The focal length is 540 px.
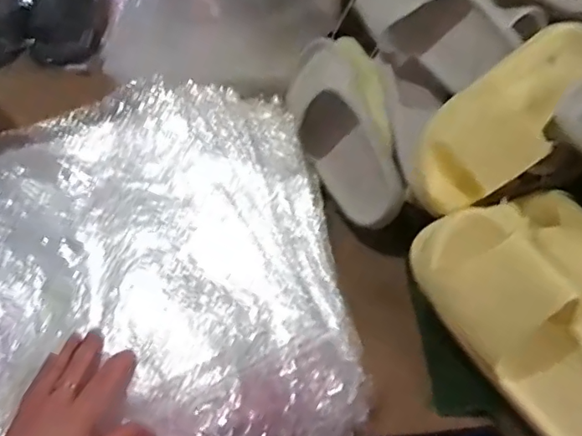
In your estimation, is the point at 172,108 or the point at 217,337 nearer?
the point at 217,337

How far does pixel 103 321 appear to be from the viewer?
0.55 m

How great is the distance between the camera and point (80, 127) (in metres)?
0.68

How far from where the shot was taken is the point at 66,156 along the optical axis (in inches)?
25.92

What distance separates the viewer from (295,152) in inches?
26.91

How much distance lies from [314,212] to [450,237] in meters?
0.17

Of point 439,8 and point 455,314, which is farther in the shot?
point 439,8

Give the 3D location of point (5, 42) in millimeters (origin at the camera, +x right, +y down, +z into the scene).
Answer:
(-454, -279, 859)

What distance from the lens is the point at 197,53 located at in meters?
0.90

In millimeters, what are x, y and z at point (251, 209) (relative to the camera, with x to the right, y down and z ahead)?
(-46, -9, 623)

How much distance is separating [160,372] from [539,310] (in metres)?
0.37

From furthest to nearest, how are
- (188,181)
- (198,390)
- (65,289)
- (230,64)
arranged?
(230,64)
(188,181)
(65,289)
(198,390)

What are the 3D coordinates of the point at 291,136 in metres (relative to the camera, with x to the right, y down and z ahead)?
(0.001, -0.103, 0.693)

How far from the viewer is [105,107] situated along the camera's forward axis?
0.69 m

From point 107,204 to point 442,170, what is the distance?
392 mm

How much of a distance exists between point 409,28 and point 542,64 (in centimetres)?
16.5

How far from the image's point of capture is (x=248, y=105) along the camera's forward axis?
692 millimetres

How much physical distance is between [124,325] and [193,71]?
0.49 m

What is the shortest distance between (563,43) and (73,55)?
0.73 meters

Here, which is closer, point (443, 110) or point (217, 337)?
point (217, 337)

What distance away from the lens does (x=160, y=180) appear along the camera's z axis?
65.2 cm

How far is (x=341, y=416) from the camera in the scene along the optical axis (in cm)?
53.3

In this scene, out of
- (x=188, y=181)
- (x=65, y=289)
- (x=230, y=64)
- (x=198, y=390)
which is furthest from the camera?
(x=230, y=64)
